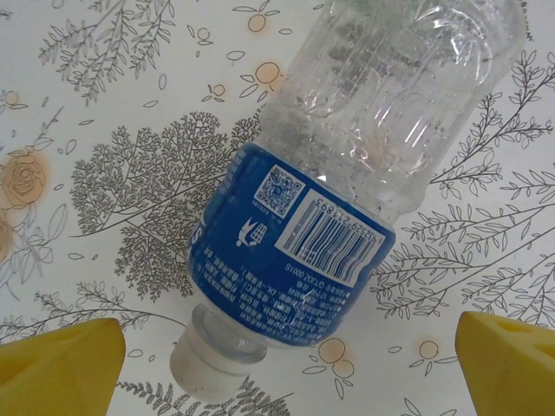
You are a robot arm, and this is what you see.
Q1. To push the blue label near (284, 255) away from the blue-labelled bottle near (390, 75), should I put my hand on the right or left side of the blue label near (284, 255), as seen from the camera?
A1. Right

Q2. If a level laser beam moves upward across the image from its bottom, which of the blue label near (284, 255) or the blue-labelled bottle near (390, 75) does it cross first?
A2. The blue label

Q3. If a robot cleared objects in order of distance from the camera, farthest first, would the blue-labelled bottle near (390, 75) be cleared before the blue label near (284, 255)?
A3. Yes

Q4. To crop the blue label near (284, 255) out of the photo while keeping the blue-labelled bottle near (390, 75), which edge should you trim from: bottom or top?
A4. Bottom

